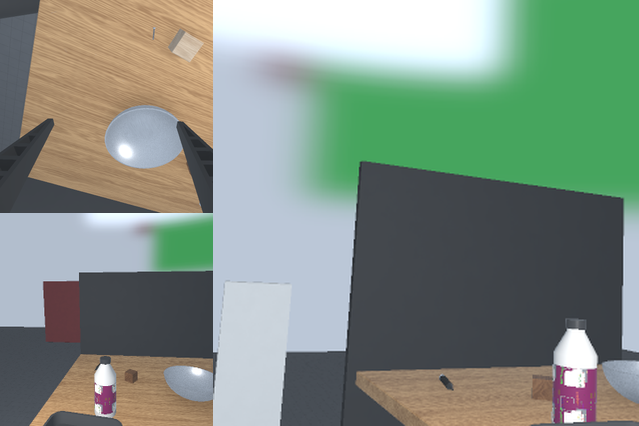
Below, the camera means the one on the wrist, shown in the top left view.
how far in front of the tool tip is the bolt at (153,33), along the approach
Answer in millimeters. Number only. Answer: 241
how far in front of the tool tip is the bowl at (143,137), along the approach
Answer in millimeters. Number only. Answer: 241
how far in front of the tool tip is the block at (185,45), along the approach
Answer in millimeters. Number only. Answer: 203
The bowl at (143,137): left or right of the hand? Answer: right
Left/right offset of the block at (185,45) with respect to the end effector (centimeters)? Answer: right 11.3
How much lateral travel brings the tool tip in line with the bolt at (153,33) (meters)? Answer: right 0.060
